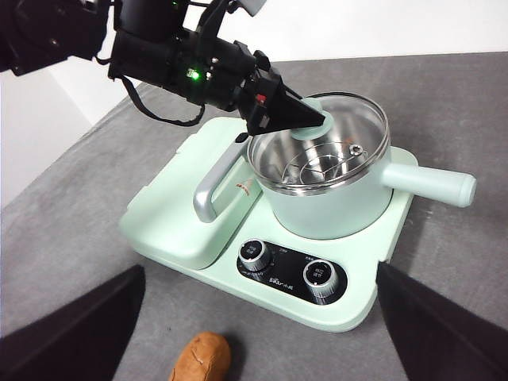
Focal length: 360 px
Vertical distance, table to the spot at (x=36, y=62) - 12.8 inches
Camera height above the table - 15.6 inches
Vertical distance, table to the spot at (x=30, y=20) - 13.8 inches
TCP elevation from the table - 11.5 inches
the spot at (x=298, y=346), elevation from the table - 0.0 inches
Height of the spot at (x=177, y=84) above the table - 10.3 inches
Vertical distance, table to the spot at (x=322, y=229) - 2.9 inches
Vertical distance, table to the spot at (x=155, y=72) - 11.0 inches
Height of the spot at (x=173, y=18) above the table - 12.2 inches
